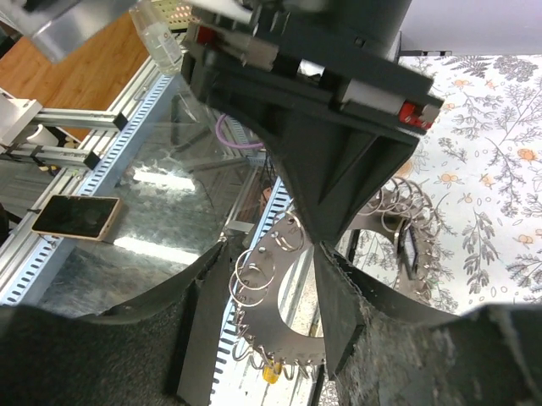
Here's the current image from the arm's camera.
Camera-to-spot at pixel column 287, row 344 range? Use centimetres.

21.1

How far back from the lens is the spot at pixel column 466, row 174? Use centimetres.

43.8

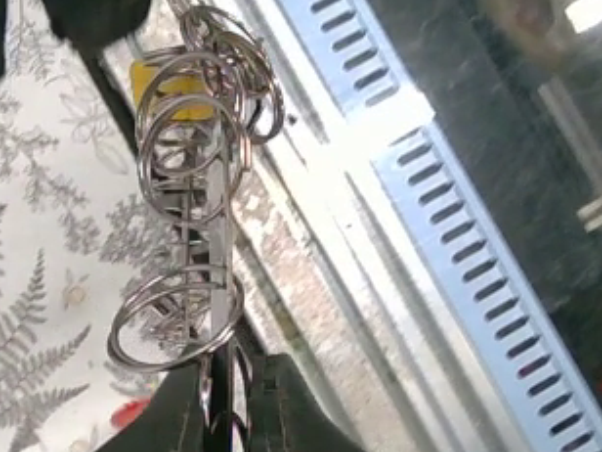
Camera-to-spot at pixel column 237, row 2 range? Use centimetres.

38.3

How far back from the lens is the spot at pixel column 292, row 406? Use centimetres.

10.9

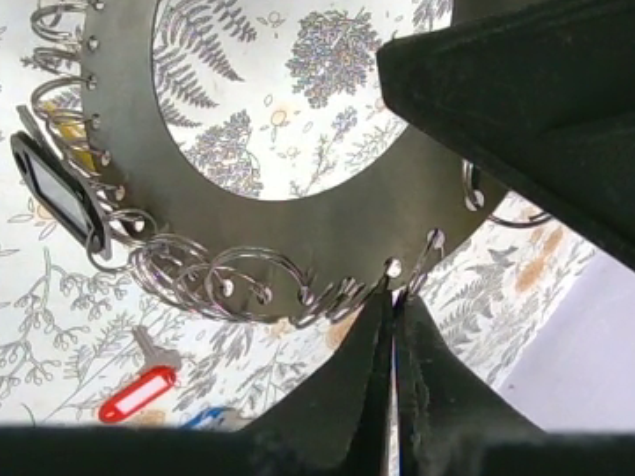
Camera-to-spot at pixel column 528, row 385 range? Use centimetres.

79.0

How far back from the lens is the spot at pixel column 544, row 352? Use centimetres.

78.4

